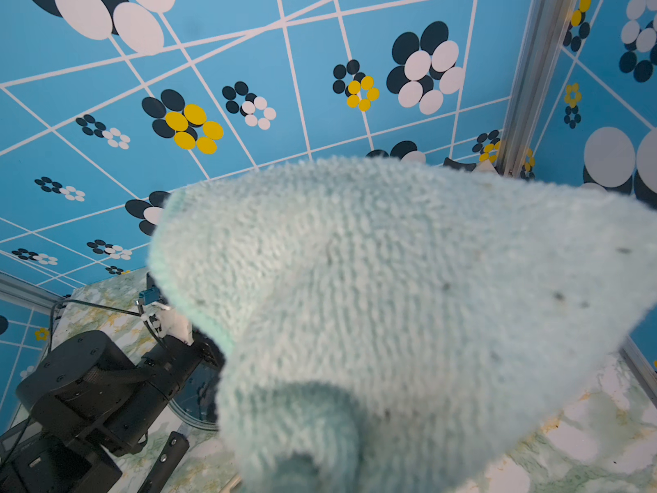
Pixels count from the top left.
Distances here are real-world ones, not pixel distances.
How far is the spot at (261,89) located from the spot at (8,316)? Answer in a sentence.

As the crow flies, the spot at (261,89) to the spot at (8,316) is 823 millimetres.

dist the spot at (337,104) to the spot at (460,40)? Answer in a sentence.

Measured in 3D, the distance from the spot at (337,104) to the spot at (460,40) is 203 millimetres.

Checking: how far is the spot at (490,23) from the spot at (33,301)? Answer in a sentence.

A string stretched from the spot at (490,23) to the spot at (33,301) would measure 1151 millimetres.

Looking at this photo, would you say the spot at (322,400) is nearer to the camera than the spot at (337,104)? Write 1 for yes and 0 for no.

1

Okay, the spot at (460,40) versus the spot at (33,301): which one's closer to the camera? Answer in a sentence.

Looking at the spot at (460,40) and the spot at (33,301), the camera sits closer to the spot at (460,40).

